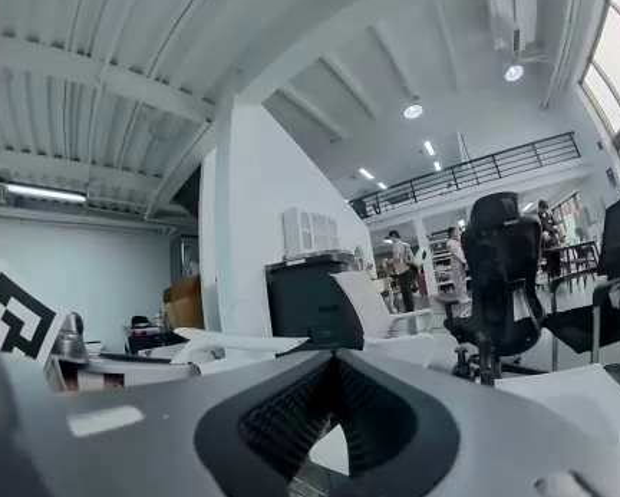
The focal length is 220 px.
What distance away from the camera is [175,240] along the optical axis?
2.810 m

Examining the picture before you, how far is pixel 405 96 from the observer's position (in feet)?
15.679

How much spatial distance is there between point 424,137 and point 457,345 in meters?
5.876

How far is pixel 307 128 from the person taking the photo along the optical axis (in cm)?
587.6

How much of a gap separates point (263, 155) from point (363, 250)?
282.0 cm

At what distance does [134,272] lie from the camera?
11.479ft

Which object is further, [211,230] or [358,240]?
[358,240]

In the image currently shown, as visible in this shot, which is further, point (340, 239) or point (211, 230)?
point (340, 239)

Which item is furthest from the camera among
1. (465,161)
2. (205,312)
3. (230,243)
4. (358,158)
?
(358,158)

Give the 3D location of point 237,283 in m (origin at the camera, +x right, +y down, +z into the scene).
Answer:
(-0.414, 0.200, 1.207)

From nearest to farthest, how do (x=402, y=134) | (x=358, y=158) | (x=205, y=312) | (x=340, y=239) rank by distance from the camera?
(x=205, y=312) < (x=340, y=239) < (x=402, y=134) < (x=358, y=158)

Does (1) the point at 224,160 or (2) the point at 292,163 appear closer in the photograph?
(1) the point at 224,160

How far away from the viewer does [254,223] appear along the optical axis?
1.393 m

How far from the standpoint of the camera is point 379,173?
5.973m

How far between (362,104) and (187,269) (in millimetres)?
5690

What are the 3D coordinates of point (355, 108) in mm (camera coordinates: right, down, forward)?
(1198, -3908, 5289)

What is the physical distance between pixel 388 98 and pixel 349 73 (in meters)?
1.391

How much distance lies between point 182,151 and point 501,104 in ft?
22.282

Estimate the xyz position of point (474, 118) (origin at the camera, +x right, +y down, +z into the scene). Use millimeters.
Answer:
(4108, -3330, 4070)

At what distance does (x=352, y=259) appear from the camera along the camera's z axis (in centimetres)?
135.4

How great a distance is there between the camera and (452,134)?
454.4 centimetres

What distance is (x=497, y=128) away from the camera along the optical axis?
149.06 inches

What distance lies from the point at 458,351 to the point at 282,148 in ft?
11.171
